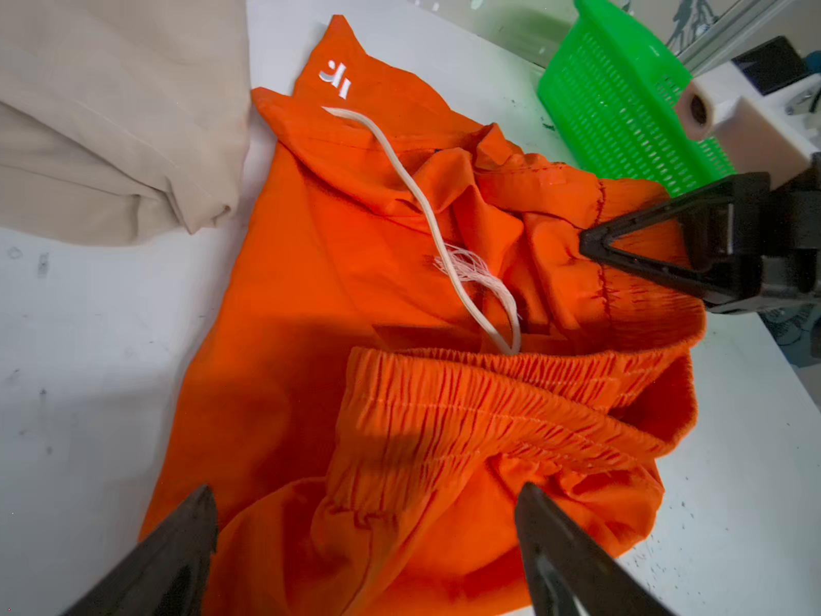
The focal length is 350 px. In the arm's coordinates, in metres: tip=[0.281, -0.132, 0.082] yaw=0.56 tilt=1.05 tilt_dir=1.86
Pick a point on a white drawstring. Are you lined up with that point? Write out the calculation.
White drawstring: at (411, 181)
Where the gripper would land if it went straight down: (323, 503)
Gap right in the image ≈ 0.055 m
Gap up in the image ≈ 0.178 m
Image right, in the arm's axes = (cos(yaw), sin(yaw)) = (cos(0.56), sin(0.56)) = (0.847, 0.531)
Image up, in the arm's axes = (-sin(yaw), cos(yaw)) = (-0.531, 0.847)
Move = gap right × image right + gap up × image up = 0.055 × (0.847, 0.531) + 0.178 × (-0.531, 0.847) = (-0.048, 0.180) m
Goal = tip + move = (0.281, -0.132) + (-0.048, 0.180) = (0.233, 0.048) m
Length of the move = √((-0.048)² + 0.180²) = 0.186 m
Lined up (within 0.02 m)? 0.186 ≥ 0.02, so no
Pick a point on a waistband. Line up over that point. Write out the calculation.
Waistband: at (645, 245)
Where the gripper would land if it went straight down: (323, 503)
Gap right in the image ≈ 0.197 m
Gap up in the image ≈ 0.136 m
Image right, in the arm's axes = (cos(yaw), sin(yaw)) = (cos(0.56), sin(0.56)) = (0.847, 0.531)
Image up, in the arm's axes = (-sin(yaw), cos(yaw)) = (-0.531, 0.847)
Move = gap right × image right + gap up × image up = 0.197 × (0.847, 0.531) + 0.136 × (-0.531, 0.847) = (0.095, 0.220) m
Goal = tip + move = (0.281, -0.132) + (0.095, 0.220) = (0.376, 0.088) m
Length of the move = √(0.095² + 0.220²) = 0.240 m
Lined up before moving (within 0.02 m)? 0.240 ≥ 0.02, so no
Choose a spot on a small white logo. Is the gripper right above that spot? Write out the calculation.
Small white logo: at (335, 80)
Where the gripper would land if it went straight down: (323, 503)
Gap right in the image ≈ 0.004 m
Gap up in the image ≈ 0.277 m
Image right, in the arm's axes = (cos(yaw), sin(yaw)) = (cos(0.56), sin(0.56)) = (0.847, 0.531)
Image up, in the arm's axes = (-sin(yaw), cos(yaw)) = (-0.531, 0.847)
Move = gap right × image right + gap up × image up = 0.004 × (0.847, 0.531) + 0.277 × (-0.531, 0.847) = (-0.144, 0.237) m
Goal = tip + move = (0.281, -0.132) + (-0.144, 0.237) = (0.137, 0.105) m
Length of the move = √((-0.144)² + 0.237²) = 0.277 m
Lined up (within 0.02 m)? 0.277 ≥ 0.02, so no
